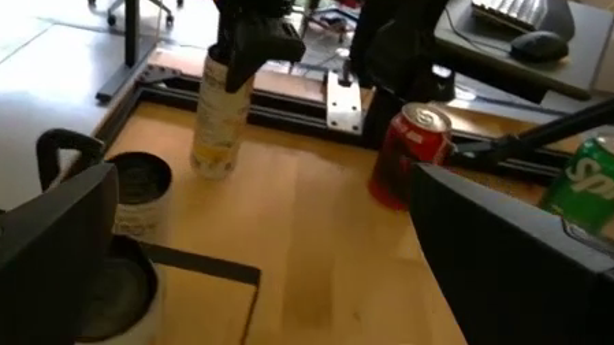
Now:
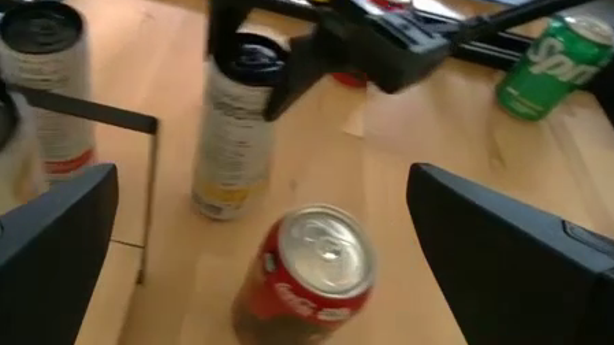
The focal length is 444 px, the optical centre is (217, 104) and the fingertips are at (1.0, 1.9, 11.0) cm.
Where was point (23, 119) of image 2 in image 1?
[156, 281]
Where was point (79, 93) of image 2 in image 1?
[163, 239]
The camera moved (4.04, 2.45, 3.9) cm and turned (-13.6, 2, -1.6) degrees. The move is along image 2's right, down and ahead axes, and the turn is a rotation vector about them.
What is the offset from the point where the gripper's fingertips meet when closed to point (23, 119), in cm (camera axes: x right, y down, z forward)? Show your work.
Match in image 1: (156, 281)
Lens distortion: small
With the camera's turn undone = (156, 281) rotated by (13.6, -2, 1.6) degrees = (141, 166)
Parallax in x = 141 − 23 = 118 px
Pixels from centre = 141 − 217 = -76 px
Depth = (focal length × move right − pixels from centre × move ahead) ÷ parallax = (444 × 4.04 − (-76) × 3.9) ÷ 118 = (1793.76 − (-296.4)) ÷ 118 = 2090.16 ÷ 118 = 17.7 cm
Right of the camera = (x − centre x) × depth ÷ focal length = (23 − 217) × 17.7 ÷ 444 = -7.7 cm
Down from the camera = (y − centre y) × depth ÷ focal length = (119 − 104) × 17.7 ÷ 444 = 0.6 cm
From the fingertips = (right, down, depth) − fingertips = (-7.7, 0.6, 17.7) − (1.0, 1.9, 11.0) = (-8.7, -1.3, 6.7) cm
If I closed now, would that point be between the fingertips? no
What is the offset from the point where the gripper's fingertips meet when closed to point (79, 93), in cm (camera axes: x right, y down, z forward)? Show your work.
Match in image 1: (163, 239)
Lens distortion: small
With the camera's turn undone = (163, 239) rotated by (13.6, -2, 1.6) degrees = (148, 128)
Parallax in x = 148 − 79 = 69 px
Pixels from centre = 148 − 217 = -69 px
Depth = (focal length × move right − pixels from centre × move ahead) ÷ parallax = (444 × 4.04 − (-69) × 3.9) ÷ 69 = (1793.76 − (-269.1)) ÷ 69 = 2062.86 ÷ 69 = 29.9 cm
Right of the camera = (x − centre x) × depth ÷ focal length = (79 − 217) × 29.9 ÷ 444 = -9.3 cm
Down from the camera = (y − centre y) × depth ÷ focal length = (93 − 104) × 29.9 ÷ 444 = -0.7 cm
From the fingertips = (right, down, depth) − fingertips = (-9.3, -0.7, 29.9) − (1.0, 1.9, 11.0) = (-10.3, -2.6, 18.9) cm
If I closed now, would that point be between the fingertips? no
